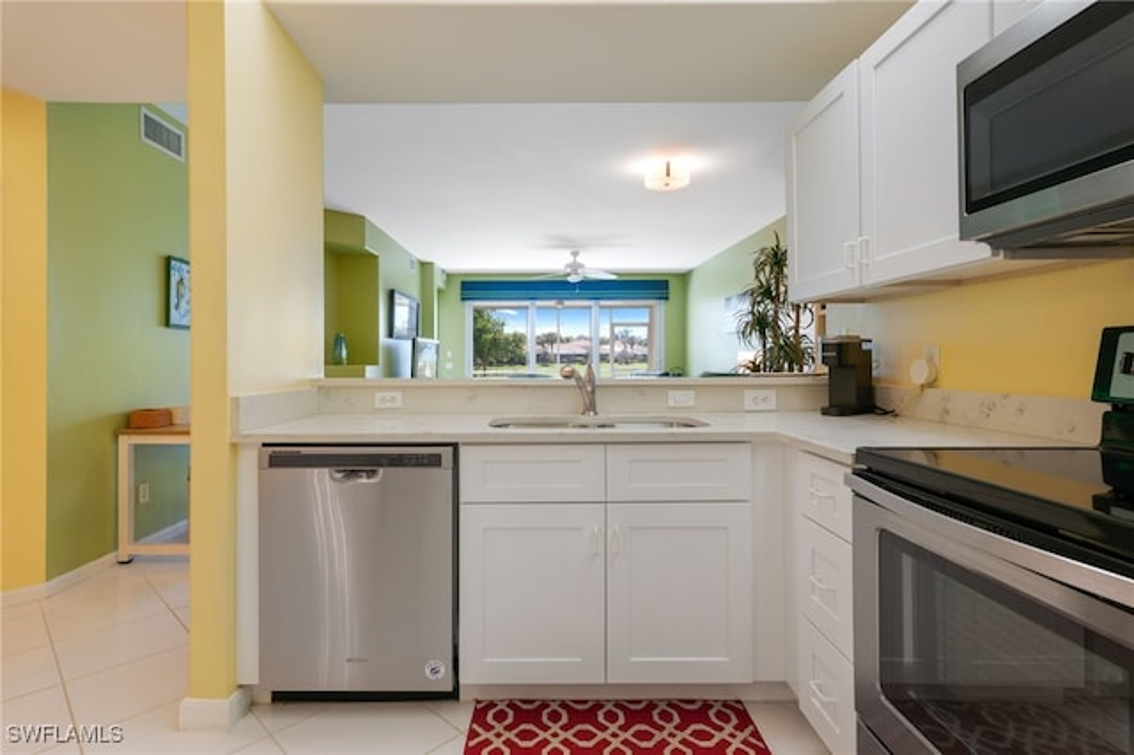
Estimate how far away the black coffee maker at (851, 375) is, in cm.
210.5
